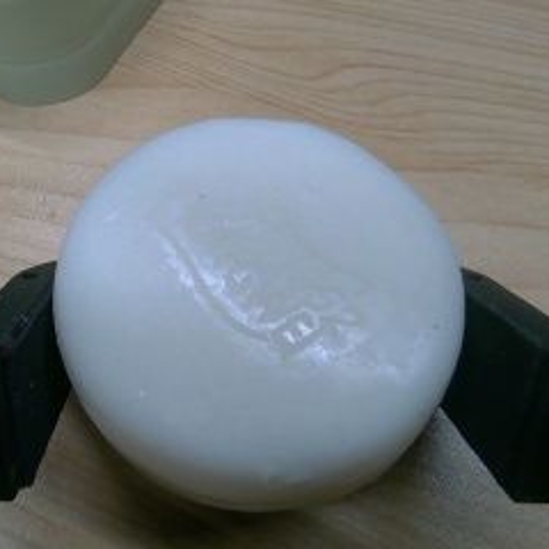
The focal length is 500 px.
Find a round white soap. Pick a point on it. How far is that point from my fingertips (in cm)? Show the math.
Where the fingertips would meet: at (242, 303), depth ≈ 11.2 cm
Round white soap: at (259, 284), depth ≈ 7.0 cm
Forward = object depth − fingertip depth = 7.0 − 11.2 = -4.2 cm
Right of the fingertips ≈ -0.1 cm
Down from the fingertips ≈ -0.5 cm
Straight-line distance = √(forward² + right² + down²) = √((-4.2)² + (-0.1)² + (-0.5)²) = 4.2 cm
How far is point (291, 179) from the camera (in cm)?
7.8
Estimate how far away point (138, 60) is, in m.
0.149
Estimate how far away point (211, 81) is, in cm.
14.5
